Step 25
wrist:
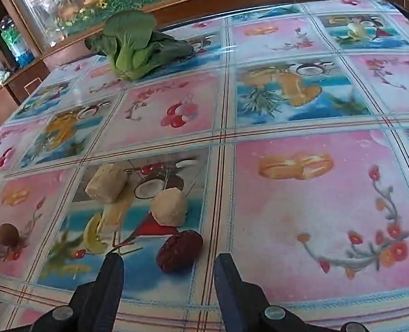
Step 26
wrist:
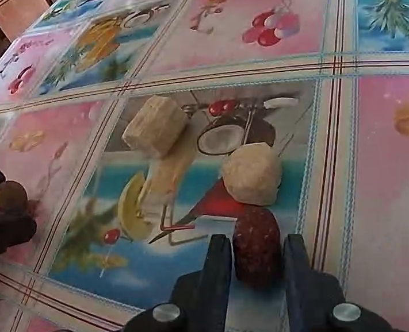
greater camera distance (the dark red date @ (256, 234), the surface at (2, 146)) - the surface at (2, 146)
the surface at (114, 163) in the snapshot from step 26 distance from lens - 20.0 cm
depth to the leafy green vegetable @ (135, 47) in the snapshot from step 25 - 35.6 cm
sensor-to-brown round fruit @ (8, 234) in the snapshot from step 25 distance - 19.9 cm
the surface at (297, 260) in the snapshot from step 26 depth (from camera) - 10.2 cm
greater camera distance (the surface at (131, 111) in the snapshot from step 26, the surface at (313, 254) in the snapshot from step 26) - the surface at (131, 111) in the snapshot from step 26
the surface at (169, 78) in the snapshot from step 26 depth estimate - 23.1 cm
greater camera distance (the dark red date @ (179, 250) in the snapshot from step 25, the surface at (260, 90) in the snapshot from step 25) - the surface at (260, 90) in the snapshot from step 25
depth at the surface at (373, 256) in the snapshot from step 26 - 11.3 cm
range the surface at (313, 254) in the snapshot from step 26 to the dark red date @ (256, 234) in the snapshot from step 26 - 2.5 cm
